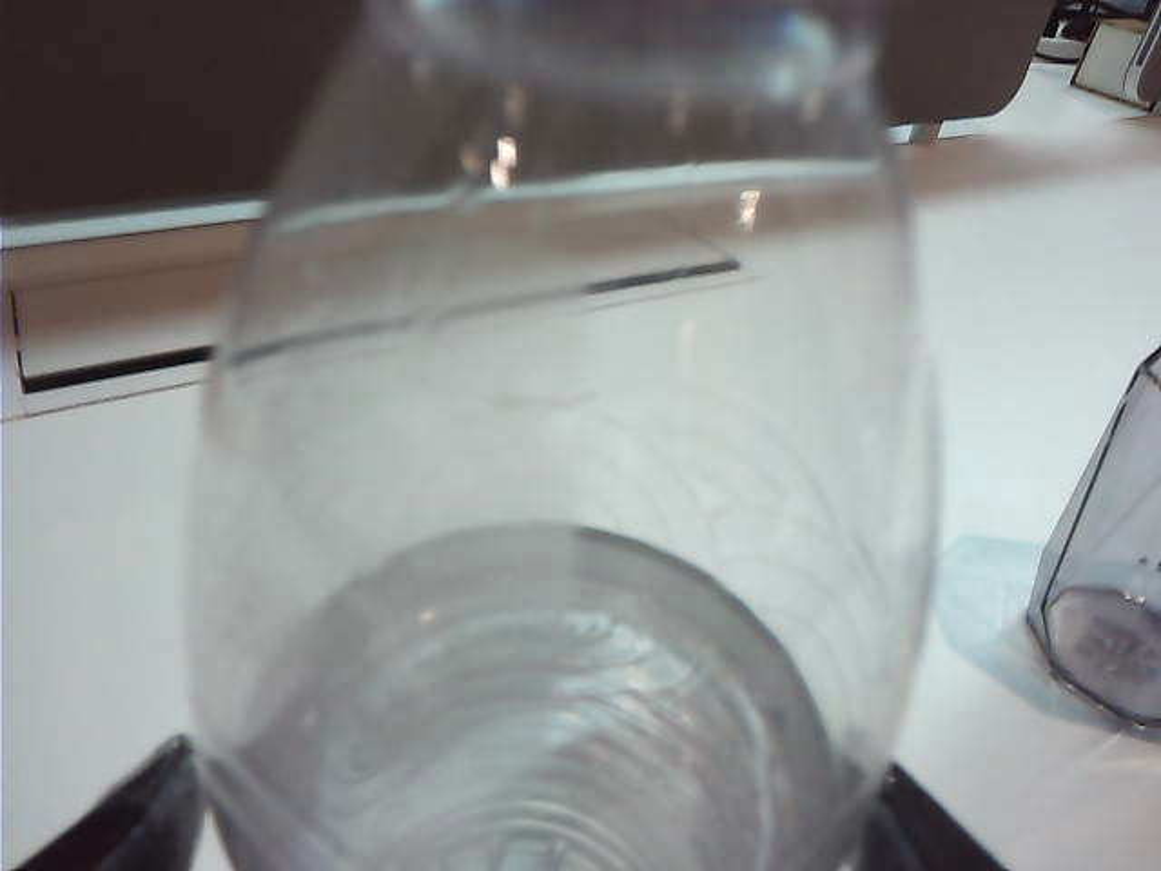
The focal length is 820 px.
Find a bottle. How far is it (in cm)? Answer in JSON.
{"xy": [565, 454], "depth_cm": 30.1}
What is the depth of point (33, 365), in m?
0.343
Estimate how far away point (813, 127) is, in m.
0.608
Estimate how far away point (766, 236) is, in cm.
48.8
